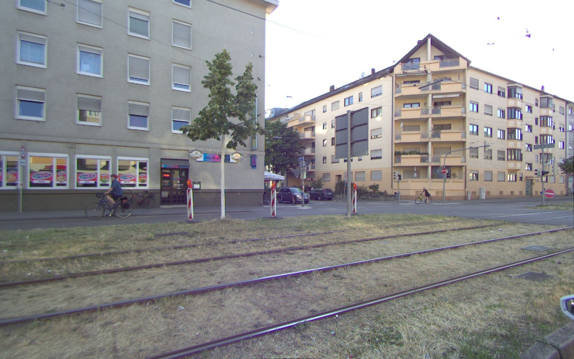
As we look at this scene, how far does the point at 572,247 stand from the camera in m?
6.65

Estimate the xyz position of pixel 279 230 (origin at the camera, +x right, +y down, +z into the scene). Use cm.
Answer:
(-27, 138, 869)

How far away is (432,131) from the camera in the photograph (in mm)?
35078

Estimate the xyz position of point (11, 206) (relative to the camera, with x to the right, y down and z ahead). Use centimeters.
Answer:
(-1417, 120, 1502)

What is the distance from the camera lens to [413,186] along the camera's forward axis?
3552 cm

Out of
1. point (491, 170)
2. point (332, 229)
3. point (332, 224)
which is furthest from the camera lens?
point (491, 170)

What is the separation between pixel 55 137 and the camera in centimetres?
1582

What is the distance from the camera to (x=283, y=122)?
48090 millimetres

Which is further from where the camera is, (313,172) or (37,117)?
(313,172)

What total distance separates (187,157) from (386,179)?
27213 millimetres

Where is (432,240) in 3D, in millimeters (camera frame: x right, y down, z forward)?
(3613, 1431, 7447)

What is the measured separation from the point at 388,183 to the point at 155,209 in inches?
1177

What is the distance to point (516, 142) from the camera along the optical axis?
41.1 meters

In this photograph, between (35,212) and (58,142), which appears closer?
(35,212)

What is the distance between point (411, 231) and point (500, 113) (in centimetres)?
4247

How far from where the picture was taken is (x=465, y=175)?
36443 mm

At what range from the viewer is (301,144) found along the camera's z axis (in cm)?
4790

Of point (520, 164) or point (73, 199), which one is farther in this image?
point (520, 164)

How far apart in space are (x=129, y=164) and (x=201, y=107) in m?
15.2

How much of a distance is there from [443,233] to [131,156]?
17.1 meters

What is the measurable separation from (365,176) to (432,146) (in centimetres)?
929

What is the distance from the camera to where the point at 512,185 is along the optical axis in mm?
42137

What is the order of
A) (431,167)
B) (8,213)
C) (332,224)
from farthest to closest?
(431,167) > (8,213) > (332,224)
